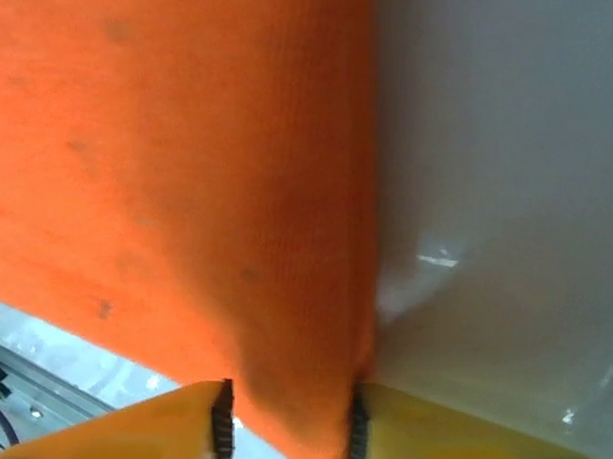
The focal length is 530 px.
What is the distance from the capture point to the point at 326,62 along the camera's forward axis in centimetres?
7.3

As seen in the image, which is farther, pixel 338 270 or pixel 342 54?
pixel 338 270

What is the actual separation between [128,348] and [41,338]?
0.094 m

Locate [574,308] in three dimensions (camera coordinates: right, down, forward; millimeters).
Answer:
(36, 11, 72)

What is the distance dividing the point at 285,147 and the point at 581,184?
0.041 m

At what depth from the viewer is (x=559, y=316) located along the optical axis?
7.4 centimetres

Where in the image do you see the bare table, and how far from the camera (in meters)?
(543, 137), 0.061 meters

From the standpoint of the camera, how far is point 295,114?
3.09 inches

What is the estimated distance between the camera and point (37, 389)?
30.3cm

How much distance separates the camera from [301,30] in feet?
0.231

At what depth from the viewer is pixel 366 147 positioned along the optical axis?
0.260 feet

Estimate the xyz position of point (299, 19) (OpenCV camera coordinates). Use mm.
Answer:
(-1, -28, 70)

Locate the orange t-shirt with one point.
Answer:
(124,123)

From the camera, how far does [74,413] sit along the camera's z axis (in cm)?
29.0

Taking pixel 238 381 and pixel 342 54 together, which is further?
pixel 238 381

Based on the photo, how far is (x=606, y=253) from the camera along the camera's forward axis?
0.213 feet

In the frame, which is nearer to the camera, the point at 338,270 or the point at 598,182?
the point at 598,182

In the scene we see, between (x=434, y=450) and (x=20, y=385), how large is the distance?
0.323m
